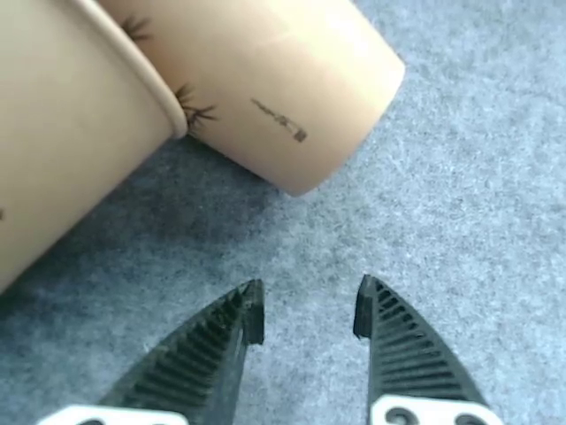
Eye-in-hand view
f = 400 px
Input: Measure how far the spot at [239, 136] and the spot at [393, 217] are from each other. Measure in meters.
Output: That's roughly 0.079 metres.
Input: Measure how far the spot at [426, 48] and the spot at [324, 166] are from each other. Measure in meters.
Output: That's roughly 0.108 metres.
Input: Measure how far the spot at [432, 411] and the spot at [89, 22] are from each other. Measure in meters.
Output: That's roughly 0.092 metres.
Input: How far is the spot at [324, 166] from where the picture was taken in meters?
Output: Looks like 0.107 metres.
Input: Of the two, the spot at [426, 48] and the spot at [239, 136], which is closest to the camera?
Output: Pretty sure it's the spot at [239, 136].
Input: How far back from the lens is the spot at [89, 22] in meters?
Output: Somewhere near 0.070 metres.
Input: Answer this for the image: the spot at [393, 217] closer to the camera than the spot at [432, 411]?
Output: no
Input: i need the depth for the spot at [26, 341]
Measure in meters.
Output: Roughly 0.116 metres.
